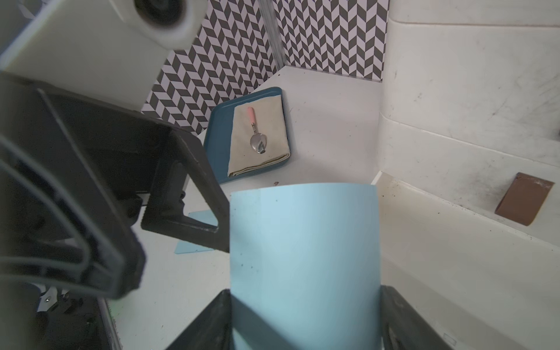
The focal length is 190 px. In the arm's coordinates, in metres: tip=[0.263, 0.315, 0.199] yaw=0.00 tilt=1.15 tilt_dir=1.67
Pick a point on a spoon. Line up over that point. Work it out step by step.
Spoon: pixel (259, 137)
Going straight down, the gripper lands at: (295, 294)
Offset right in the image ≈ -0.121 m
Offset up in the image ≈ 0.345 m
Image right, in the arm's axes = (cos(yaw), sin(yaw)) = (cos(0.00), sin(0.00)) = (1.000, 0.000)
Image up, in the arm's axes = (-sin(yaw), cos(yaw)) = (0.000, 1.000)
Move = offset right * image right + offset up * image up = -0.121 * (1.000, 0.000) + 0.345 * (0.000, 1.000) = (-0.121, 0.345) m
Goal = tip + move = (0.263, 0.315) + (-0.121, 0.345) = (0.142, 0.660) m
Distance to move = sqrt((-0.121)^2 + 0.345^2) = 0.366 m
Lined up before the move (within 0.02 m)? 0.366 >= 0.02, so no
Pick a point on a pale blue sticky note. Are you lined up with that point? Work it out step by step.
Pale blue sticky note: pixel (306, 257)
Going straight down, the gripper lands at: (295, 294)
Offset right in the image ≈ 0.011 m
Offset up in the image ≈ 0.006 m
Image right, in the arm's axes = (cos(yaw), sin(yaw)) = (cos(0.00), sin(0.00)) = (1.000, 0.000)
Image up, in the arm's axes = (-sin(yaw), cos(yaw)) = (0.000, 1.000)
Move = offset right * image right + offset up * image up = 0.011 * (1.000, 0.000) + 0.006 * (0.000, 1.000) = (0.011, 0.006) m
Goal = tip + move = (0.263, 0.315) + (0.011, 0.006) = (0.274, 0.321) m
Distance to move = sqrt(0.011^2 + 0.006^2) = 0.013 m
Lined up (within 0.02 m)? 0.013 < 0.02, so yes
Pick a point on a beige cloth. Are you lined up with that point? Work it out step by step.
Beige cloth: pixel (246, 161)
Going straight down, the gripper lands at: (295, 294)
Offset right in the image ≈ -0.146 m
Offset up in the image ≈ 0.282 m
Image right, in the arm's axes = (cos(yaw), sin(yaw)) = (cos(0.00), sin(0.00)) = (1.000, 0.000)
Image up, in the arm's axes = (-sin(yaw), cos(yaw)) = (0.000, 1.000)
Move = offset right * image right + offset up * image up = -0.146 * (1.000, 0.000) + 0.282 * (0.000, 1.000) = (-0.146, 0.282) m
Goal = tip + move = (0.263, 0.315) + (-0.146, 0.282) = (0.117, 0.597) m
Distance to move = sqrt((-0.146)^2 + 0.282^2) = 0.318 m
Lined up (within 0.02 m)? 0.318 >= 0.02, so no
